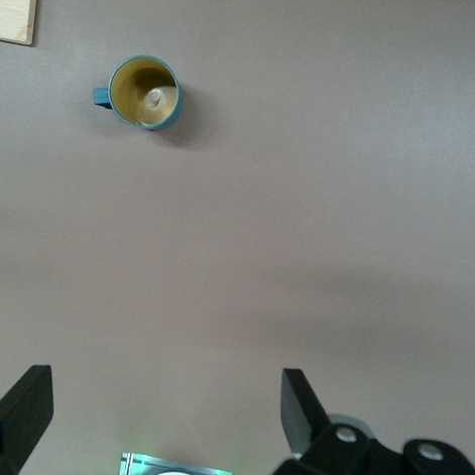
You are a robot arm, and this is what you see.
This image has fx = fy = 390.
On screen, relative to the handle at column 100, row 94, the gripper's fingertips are lower.
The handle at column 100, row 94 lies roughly 39.9 centimeters from the fingertips.
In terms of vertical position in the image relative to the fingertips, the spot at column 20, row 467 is further down.
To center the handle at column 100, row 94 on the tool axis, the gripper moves 10.2 centimeters to the left and 19.3 centimeters up.
